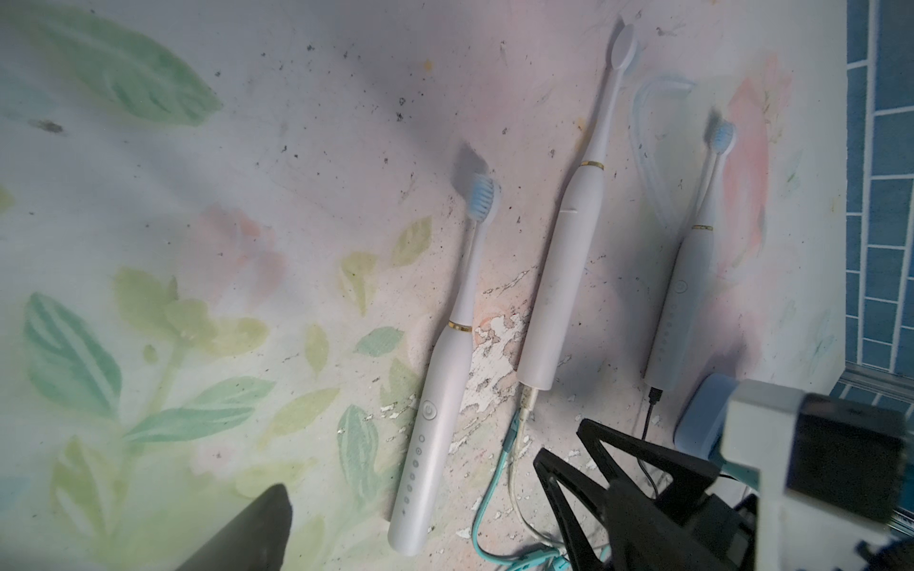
The fingertips would draw level with the black lead at column 650, row 420 after a forward move of 19 cm.
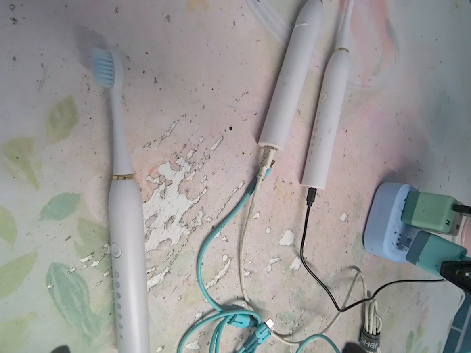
The fingertips would draw level with the uncabled electric toothbrush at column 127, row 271 after a forward move of 9 cm.
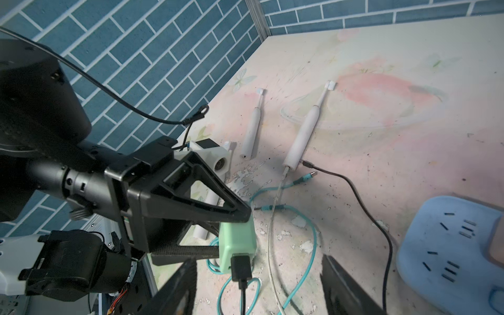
The fingertips would draw level with the blue power strip at column 447, row 245 after a forward move of 6 cm.
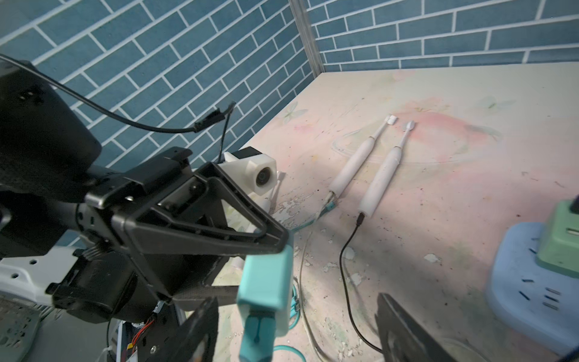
The fingertips would draw level with the power strip at column 533, row 282 after a forward move of 6 cm.
